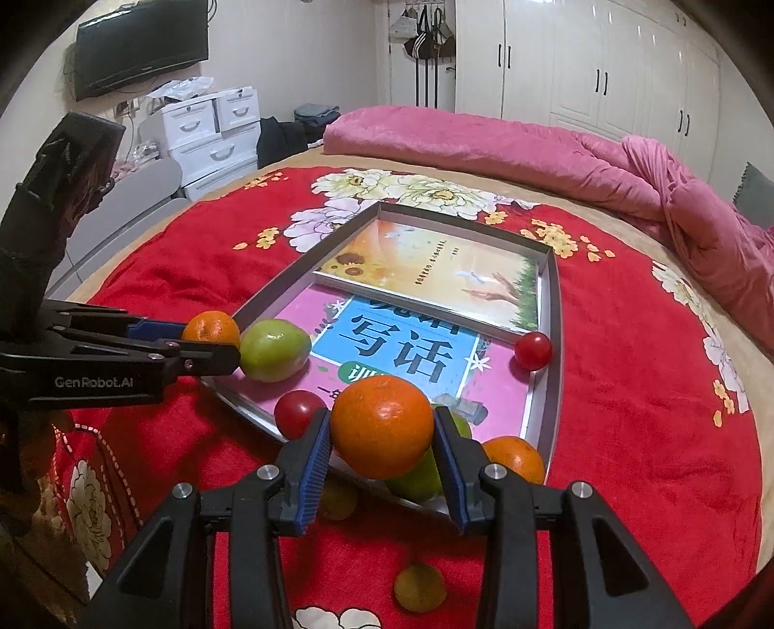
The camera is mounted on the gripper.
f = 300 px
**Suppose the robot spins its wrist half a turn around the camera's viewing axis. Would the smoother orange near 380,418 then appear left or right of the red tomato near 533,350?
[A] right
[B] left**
[A]

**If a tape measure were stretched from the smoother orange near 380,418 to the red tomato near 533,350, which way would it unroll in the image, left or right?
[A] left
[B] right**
[B]

